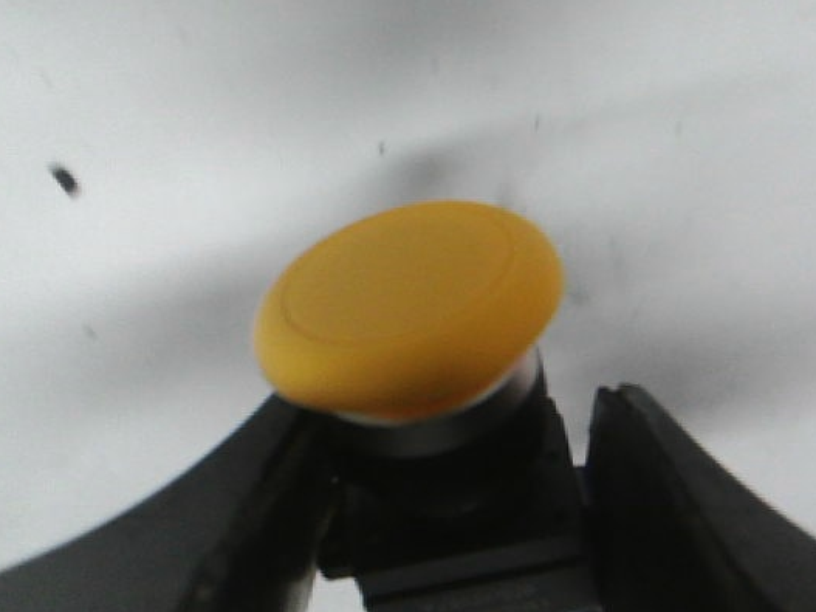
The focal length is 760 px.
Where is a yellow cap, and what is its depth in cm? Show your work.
Location: (412, 309)
Opposite edges: (259, 358), (560, 268)
Size in the image = sqrt((560 - 259)^2 + (358 - 268)^2) = 314 px
Actual size: about 4.3 cm
Distance = focal length * actual size / size in the image = 760 * 4.3 / 314 = 10.4 cm
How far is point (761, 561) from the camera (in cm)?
7.3
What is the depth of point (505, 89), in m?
0.155
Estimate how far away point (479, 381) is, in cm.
9.7
